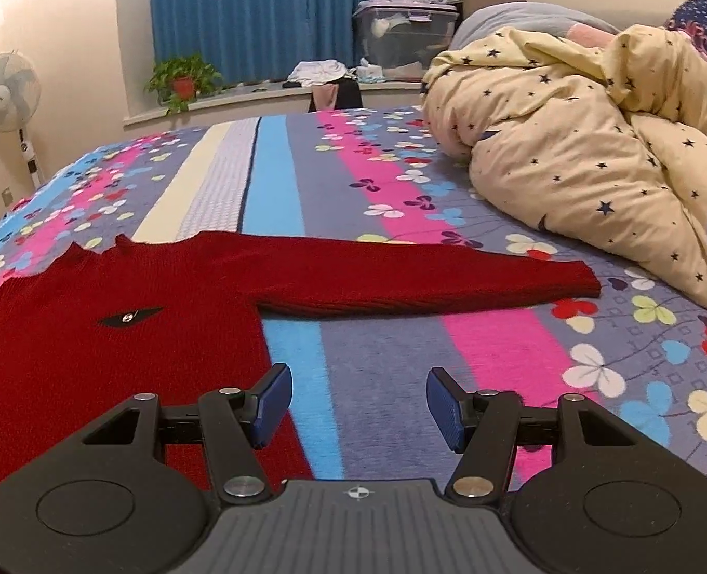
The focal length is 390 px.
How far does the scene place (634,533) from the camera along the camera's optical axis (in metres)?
0.04

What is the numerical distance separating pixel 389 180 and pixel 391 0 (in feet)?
5.62

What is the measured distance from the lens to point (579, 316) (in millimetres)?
392

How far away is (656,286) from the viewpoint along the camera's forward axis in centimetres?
42.5

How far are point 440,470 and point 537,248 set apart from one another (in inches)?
15.57

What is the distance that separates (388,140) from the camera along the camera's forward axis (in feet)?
3.46

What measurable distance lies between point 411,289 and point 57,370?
394 millimetres

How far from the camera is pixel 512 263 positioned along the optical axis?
0.46 metres

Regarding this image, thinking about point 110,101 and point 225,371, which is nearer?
point 225,371

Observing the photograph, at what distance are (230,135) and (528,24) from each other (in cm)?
98.2

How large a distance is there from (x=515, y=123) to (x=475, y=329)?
0.38 m

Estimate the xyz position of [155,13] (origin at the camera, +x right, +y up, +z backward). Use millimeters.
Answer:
(-1328, 1814, -1859)

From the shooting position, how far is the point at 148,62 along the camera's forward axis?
1921 millimetres

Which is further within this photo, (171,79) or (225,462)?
(171,79)

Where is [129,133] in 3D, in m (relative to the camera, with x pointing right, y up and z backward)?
(-1.229, 0.836, -1.748)

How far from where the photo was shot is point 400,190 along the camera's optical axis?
73.1 centimetres

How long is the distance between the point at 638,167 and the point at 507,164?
21.4 centimetres

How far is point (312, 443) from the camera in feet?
0.91

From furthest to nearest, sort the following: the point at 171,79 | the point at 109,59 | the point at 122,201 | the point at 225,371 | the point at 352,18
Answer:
the point at 352,18 > the point at 171,79 > the point at 109,59 > the point at 122,201 > the point at 225,371

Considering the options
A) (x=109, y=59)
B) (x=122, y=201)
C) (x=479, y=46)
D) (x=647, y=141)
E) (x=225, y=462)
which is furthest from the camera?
(x=109, y=59)

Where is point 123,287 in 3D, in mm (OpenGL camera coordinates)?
(-295, -2, -436)

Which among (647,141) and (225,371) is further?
(647,141)

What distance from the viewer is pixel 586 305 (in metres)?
0.41
